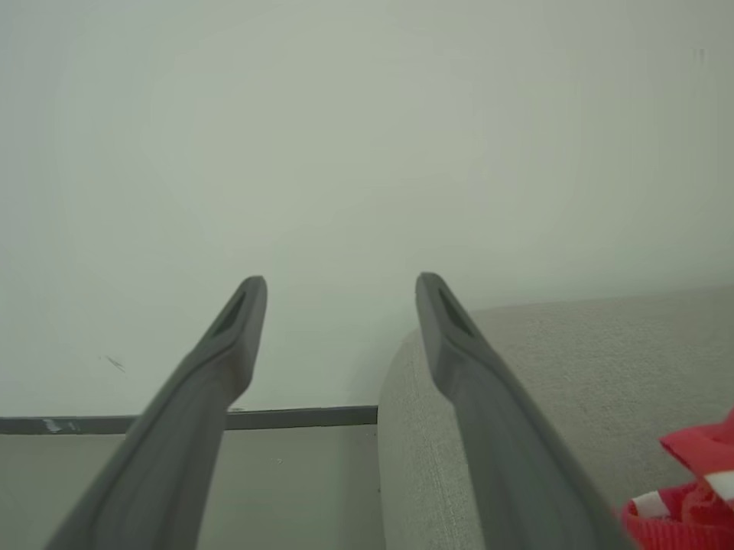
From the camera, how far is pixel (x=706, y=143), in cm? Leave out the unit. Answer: 45.6
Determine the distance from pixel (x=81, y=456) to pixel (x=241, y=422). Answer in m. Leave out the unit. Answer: 0.329
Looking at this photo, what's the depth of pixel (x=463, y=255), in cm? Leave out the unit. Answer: 51.3
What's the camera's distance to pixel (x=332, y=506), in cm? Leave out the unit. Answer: 55.3
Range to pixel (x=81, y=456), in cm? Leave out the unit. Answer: 63.5
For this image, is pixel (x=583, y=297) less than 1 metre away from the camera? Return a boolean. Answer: true
